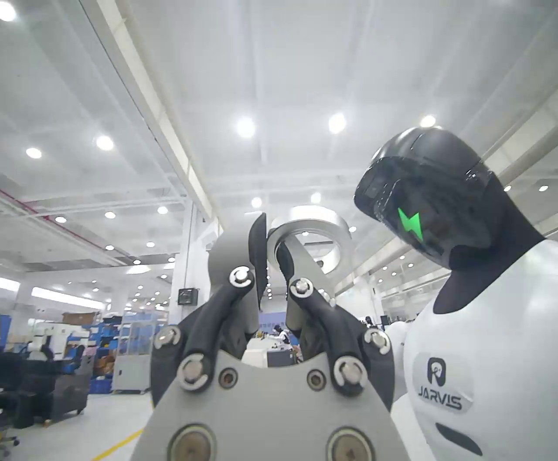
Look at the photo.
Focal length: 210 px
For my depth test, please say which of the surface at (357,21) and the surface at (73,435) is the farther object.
surface at (357,21)
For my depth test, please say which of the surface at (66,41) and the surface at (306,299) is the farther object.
surface at (66,41)
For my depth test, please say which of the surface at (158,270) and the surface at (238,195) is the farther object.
surface at (158,270)
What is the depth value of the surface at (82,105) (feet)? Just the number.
11.9
